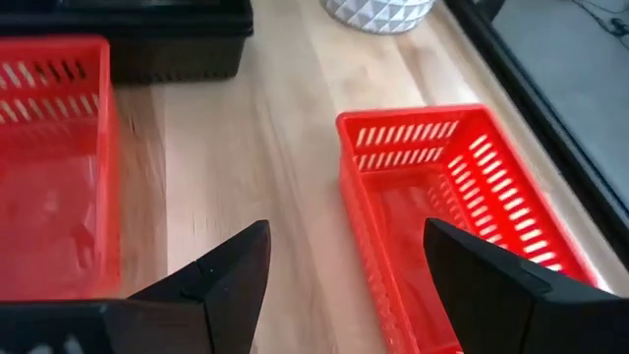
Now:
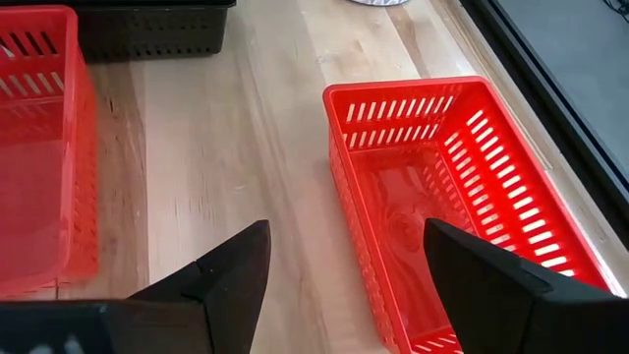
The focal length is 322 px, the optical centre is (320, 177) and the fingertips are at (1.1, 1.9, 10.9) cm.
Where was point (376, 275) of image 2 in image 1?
[386, 291]
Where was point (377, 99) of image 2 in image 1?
[386, 125]
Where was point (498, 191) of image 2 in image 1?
[500, 212]
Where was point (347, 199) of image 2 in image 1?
[357, 217]
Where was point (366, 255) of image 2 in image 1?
[375, 272]
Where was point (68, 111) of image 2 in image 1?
[101, 132]
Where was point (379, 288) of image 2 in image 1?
[389, 304]
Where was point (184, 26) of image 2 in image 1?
[204, 53]
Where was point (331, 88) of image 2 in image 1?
[344, 115]
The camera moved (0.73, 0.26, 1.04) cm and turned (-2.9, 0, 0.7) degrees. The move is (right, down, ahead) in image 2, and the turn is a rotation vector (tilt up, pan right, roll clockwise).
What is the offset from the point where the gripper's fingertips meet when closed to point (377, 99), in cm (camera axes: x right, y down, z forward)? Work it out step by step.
Match in image 1: (386, 125)
Lens distortion: small
With the camera's turn undone = (386, 125) rotated by (2.9, 0, -0.7) degrees = (386, 107)
Shift in x = 386 − 377 = 9 px, too small to triangulate
Estimated depth ≈ 19.5 cm
Right of the camera = (x − centre x) × depth ÷ focal length = (377 − 320) × 19.5 ÷ 322 = 3.5 cm
Down from the camera = (y − centre y) × depth ÷ focal length = (99 − 177) × 19.5 ÷ 322 = -4.7 cm
Offset = (right, down, depth) − fingertips = (3.5, -4.7, 19.5) − (1.1, 1.9, 10.9) = (2.4, -6.6, 8.6) cm
If I closed now, would that point be between the fingertips? no
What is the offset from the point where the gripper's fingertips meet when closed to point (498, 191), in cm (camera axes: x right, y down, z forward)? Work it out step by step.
Match in image 1: (500, 212)
Lens distortion: small
With the camera's turn undone = (500, 212) rotated by (2.9, 0, -0.7) degrees = (500, 193)
Shift in x = 500 − 498 = 2 px, too small to triangulate
Estimated depth ≈ 20.2 cm
Right of the camera = (x − centre x) × depth ÷ focal length = (498 − 320) × 20.2 ÷ 322 = 11.2 cm
Down from the camera = (y − centre y) × depth ÷ focal length = (191 − 177) × 20.2 ÷ 322 = 0.9 cm
Offset = (right, down, depth) − fingertips = (11.2, 0.9, 20.2) − (1.1, 1.9, 10.9) = (10.1, -1.0, 9.3) cm
If I closed now, would that point be between the fingertips? no
